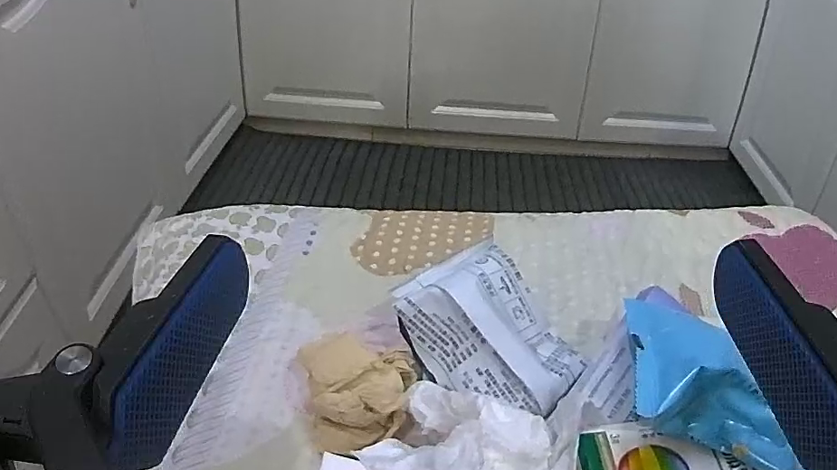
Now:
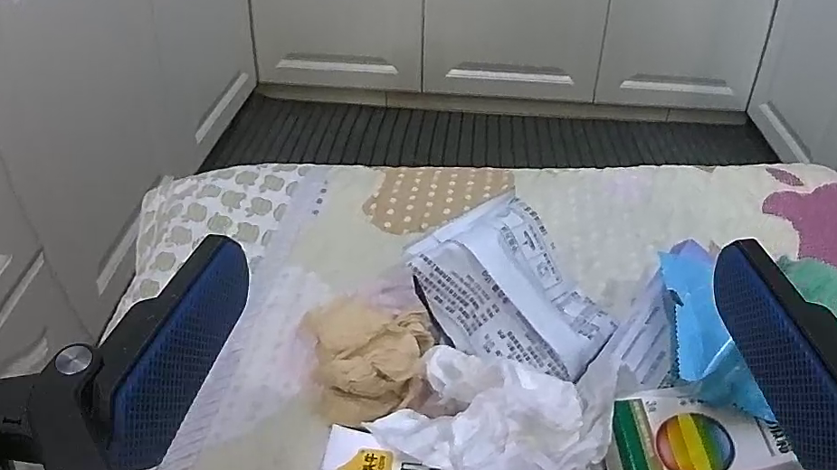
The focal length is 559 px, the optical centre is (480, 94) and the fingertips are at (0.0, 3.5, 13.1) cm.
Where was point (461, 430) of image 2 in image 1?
[441, 457]
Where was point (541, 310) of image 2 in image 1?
[516, 350]
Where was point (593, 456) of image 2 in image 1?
out of view
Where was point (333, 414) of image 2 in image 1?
[324, 442]
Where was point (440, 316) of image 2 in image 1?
[422, 354]
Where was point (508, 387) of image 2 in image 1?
[484, 419]
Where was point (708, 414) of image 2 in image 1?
[667, 445]
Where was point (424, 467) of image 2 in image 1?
out of view
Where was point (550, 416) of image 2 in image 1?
[522, 446]
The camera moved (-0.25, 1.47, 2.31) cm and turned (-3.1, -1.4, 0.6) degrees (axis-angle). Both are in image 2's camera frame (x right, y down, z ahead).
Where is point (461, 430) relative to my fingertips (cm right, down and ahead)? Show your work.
In image 1: (441, 457)
Lens distortion: too large to triangulate
Estimated depth ~ 18.3 cm
Right of the camera ~ -0.7 cm
Down from the camera ~ 12.7 cm
Offset = (right, down, depth) - fingertips = (-0.7, 12.7, 18.3) - (0.0, 3.5, 13.1) = (-0.7, 9.2, 5.2) cm
If I closed now, would that point be between the fingertips? no
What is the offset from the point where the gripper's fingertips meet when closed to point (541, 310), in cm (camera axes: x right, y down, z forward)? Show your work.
In image 1: (516, 350)
Lens distortion: significant, but it mostly cancels in the depth
Corrected for the turn = (516, 350) rotated by (3.1, 1.4, -0.6) degrees = (531, 314)
Disparity in x = 531 - 541 = -10 px
Pixels from centre = 531 - 480 = 51 px
Depth = (focal length * move right - pixels from centre * move ahead) / disparity = (559 * (-0.25) - 51 * 2.31) / (-10) = (-139.75 - 117.81) / (-10) = -257.56 / (-10) = 25.8 cm
Right of the camera ~ 3.0 cm
Down from the camera ~ 10.6 cm
Offset = (right, down, depth) - fingertips = (3.0, 10.6, 25.8) - (0.0, 3.5, 13.1) = (3.0, 7.1, 12.7) cm
If I closed now, would that point be between the fingertips? no
